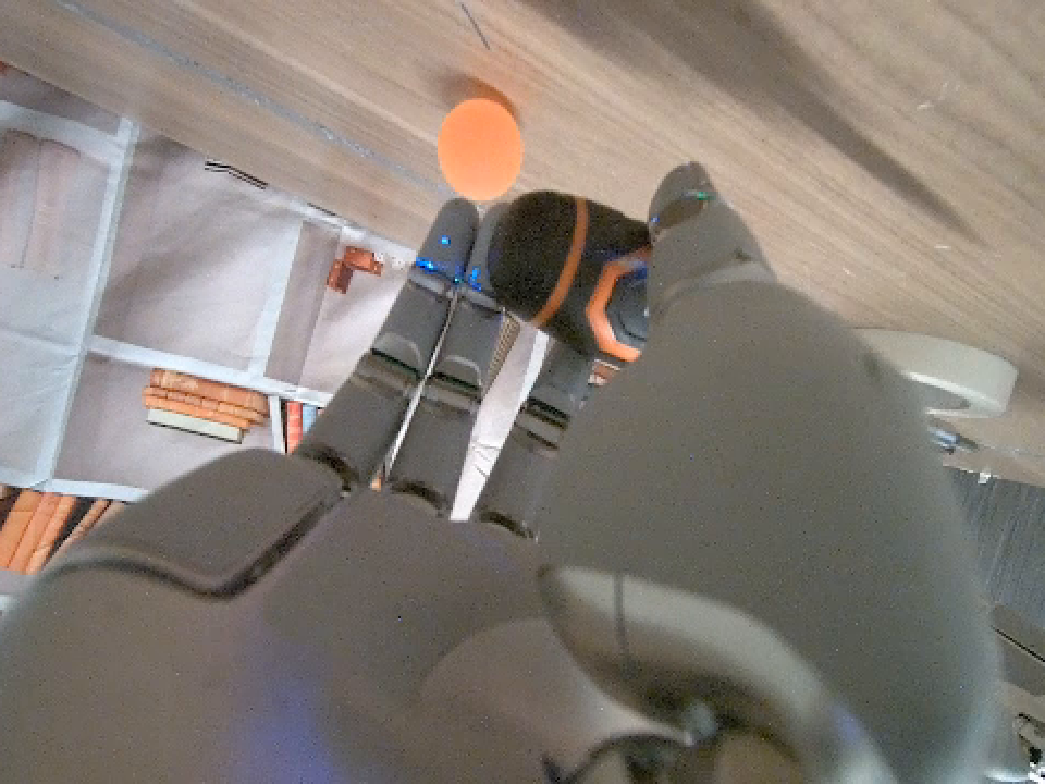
The width across the orange ball seen at (480,138) works out to 4.0cm.
The camera sees the orange ball seen at (480,138) at a depth of 22.5cm.
